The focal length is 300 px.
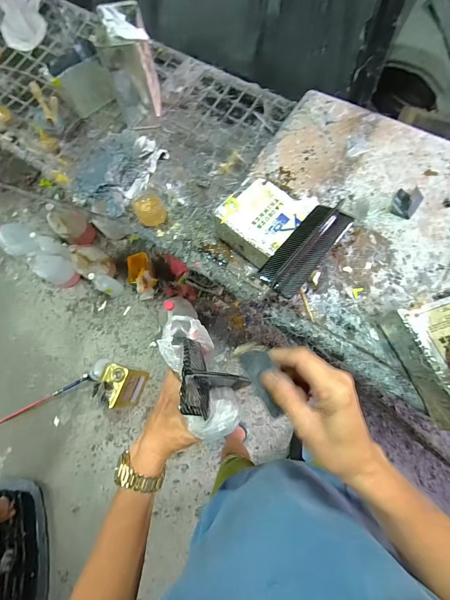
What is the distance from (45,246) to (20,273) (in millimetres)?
304

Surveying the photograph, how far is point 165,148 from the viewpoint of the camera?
909mm

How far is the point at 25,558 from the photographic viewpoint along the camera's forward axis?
1236mm

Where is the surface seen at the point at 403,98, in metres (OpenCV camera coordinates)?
(0.822, -0.930, 1.397)

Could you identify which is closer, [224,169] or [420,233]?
[420,233]

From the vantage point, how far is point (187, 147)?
927 millimetres

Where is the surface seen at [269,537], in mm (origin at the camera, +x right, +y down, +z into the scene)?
(49, 264, 338)

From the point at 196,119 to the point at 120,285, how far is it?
92.5 centimetres

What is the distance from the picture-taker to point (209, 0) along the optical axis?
1.410m

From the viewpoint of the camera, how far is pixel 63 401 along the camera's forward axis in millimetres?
1438

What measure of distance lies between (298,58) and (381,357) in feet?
4.812

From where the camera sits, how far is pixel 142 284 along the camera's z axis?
1374mm

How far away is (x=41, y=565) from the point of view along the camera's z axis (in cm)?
122.7

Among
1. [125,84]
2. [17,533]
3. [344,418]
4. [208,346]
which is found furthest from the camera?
[17,533]

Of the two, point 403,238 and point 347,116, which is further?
point 347,116

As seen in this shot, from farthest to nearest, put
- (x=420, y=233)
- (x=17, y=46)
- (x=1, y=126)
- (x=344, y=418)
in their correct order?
(x=17, y=46) → (x=1, y=126) → (x=420, y=233) → (x=344, y=418)

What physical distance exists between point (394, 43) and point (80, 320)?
6.098 feet

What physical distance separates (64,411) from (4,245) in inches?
33.45

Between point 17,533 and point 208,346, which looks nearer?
point 208,346

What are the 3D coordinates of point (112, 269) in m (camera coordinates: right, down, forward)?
(-0.599, -0.161, 1.611)

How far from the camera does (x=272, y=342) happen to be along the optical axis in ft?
4.615

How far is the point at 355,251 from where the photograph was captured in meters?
0.766

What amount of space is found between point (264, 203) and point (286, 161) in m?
0.244
